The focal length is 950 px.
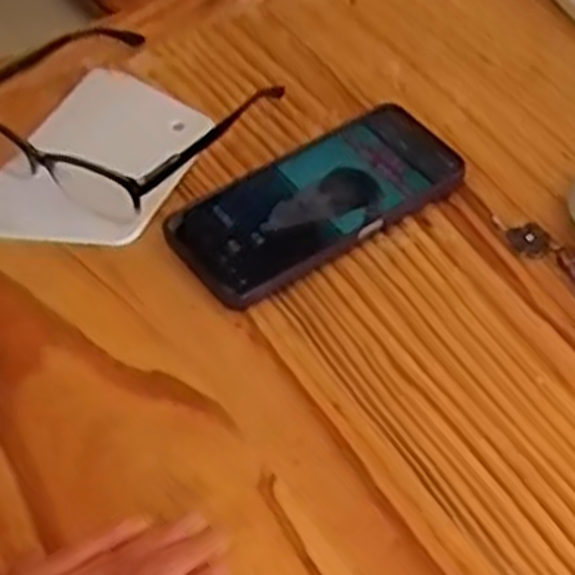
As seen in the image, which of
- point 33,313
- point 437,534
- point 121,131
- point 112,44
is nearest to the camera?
point 437,534

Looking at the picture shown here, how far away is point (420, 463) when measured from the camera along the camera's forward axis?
426 millimetres

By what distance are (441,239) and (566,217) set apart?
0.227 ft

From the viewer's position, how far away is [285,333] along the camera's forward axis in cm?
48.9

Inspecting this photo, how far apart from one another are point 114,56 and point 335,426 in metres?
0.324

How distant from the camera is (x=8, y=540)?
434 millimetres

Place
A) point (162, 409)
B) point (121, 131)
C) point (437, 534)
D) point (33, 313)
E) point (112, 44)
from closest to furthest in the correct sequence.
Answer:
1. point (437, 534)
2. point (162, 409)
3. point (33, 313)
4. point (121, 131)
5. point (112, 44)

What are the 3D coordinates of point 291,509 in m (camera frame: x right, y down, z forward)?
(0.001, 0.101, 0.424)

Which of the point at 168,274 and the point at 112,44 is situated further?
the point at 112,44

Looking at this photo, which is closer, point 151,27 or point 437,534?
point 437,534

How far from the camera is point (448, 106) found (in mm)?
586

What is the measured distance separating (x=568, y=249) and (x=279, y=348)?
164 mm

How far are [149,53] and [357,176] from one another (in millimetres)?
178

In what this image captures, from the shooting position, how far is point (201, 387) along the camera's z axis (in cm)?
48.0

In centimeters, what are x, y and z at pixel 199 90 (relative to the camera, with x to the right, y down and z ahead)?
(-5.4, -12.3, 63.6)

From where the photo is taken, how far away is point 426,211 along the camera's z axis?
0.529m

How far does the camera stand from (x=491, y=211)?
0.525 m

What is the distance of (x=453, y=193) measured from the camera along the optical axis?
535 millimetres

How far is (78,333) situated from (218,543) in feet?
0.508

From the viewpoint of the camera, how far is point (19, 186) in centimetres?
56.4

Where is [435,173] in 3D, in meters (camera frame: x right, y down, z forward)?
(0.084, -0.063, 0.539)

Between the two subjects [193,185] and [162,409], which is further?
[193,185]

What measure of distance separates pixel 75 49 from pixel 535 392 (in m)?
0.375
